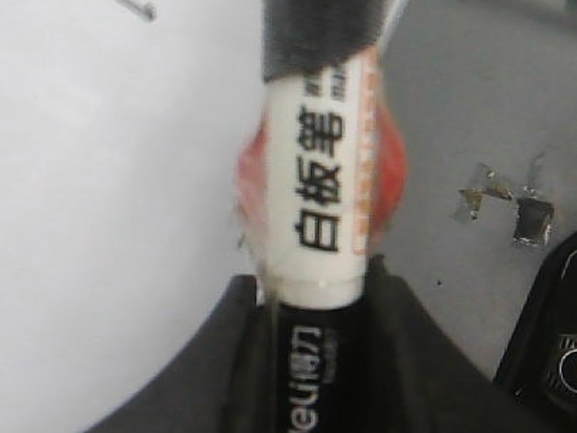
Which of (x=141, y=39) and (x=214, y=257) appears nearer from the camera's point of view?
(x=141, y=39)

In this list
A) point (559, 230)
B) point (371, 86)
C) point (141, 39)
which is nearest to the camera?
point (371, 86)

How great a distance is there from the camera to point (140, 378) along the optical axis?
349mm

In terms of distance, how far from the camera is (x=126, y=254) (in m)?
0.33

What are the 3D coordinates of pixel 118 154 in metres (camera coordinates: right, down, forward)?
(-0.075, -0.028, 0.312)

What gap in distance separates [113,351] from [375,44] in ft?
0.90

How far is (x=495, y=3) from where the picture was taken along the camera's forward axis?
3.732 feet

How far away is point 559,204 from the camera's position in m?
1.05

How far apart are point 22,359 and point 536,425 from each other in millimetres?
270

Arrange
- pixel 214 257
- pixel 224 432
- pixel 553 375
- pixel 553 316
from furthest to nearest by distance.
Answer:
pixel 553 316, pixel 553 375, pixel 214 257, pixel 224 432

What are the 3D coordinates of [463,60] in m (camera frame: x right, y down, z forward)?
(0.288, -0.256, 1.124)

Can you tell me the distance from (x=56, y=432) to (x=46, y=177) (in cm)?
11.6

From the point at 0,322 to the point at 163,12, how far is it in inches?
5.81

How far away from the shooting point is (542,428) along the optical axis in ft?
0.25

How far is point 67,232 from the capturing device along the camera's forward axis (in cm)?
30.5

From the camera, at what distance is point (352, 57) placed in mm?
89

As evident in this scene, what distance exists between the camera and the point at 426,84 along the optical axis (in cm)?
112.5

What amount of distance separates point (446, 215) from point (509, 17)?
0.35 m

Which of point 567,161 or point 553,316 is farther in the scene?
point 567,161

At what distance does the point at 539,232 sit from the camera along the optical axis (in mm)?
1042

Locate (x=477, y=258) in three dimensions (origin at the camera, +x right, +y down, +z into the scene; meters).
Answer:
(0.286, 0.063, 1.049)

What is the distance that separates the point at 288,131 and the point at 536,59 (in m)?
1.11

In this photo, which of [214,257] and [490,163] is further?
[490,163]
